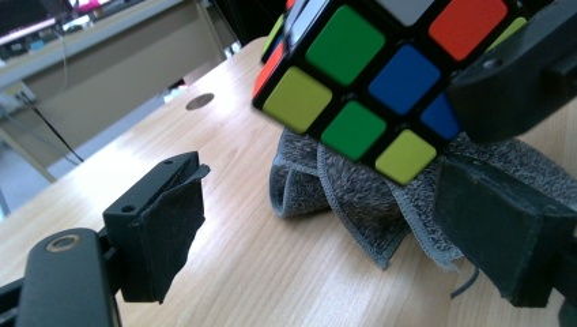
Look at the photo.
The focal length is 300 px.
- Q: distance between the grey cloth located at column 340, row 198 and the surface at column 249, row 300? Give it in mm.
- Around 88 mm.
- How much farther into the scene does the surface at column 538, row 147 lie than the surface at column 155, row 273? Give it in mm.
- by 122 mm
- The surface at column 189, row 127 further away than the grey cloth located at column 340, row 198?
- Yes
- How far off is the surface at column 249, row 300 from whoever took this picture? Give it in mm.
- About 188 mm from the camera.
